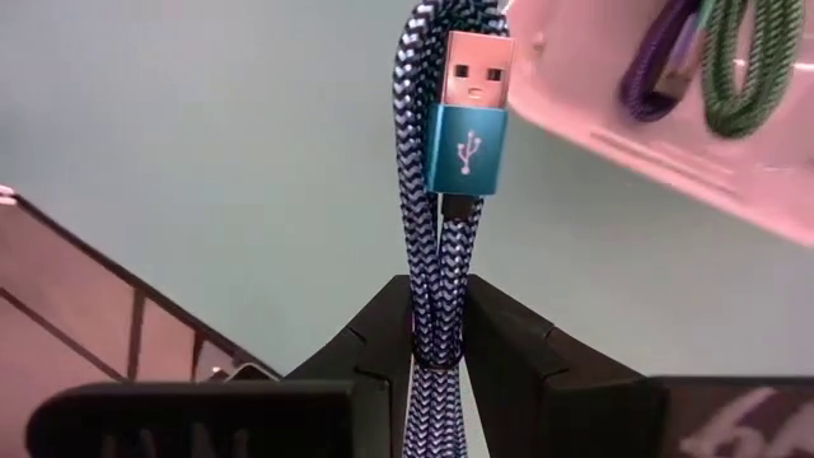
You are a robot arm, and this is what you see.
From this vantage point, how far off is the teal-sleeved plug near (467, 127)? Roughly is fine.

8 cm, roughly.

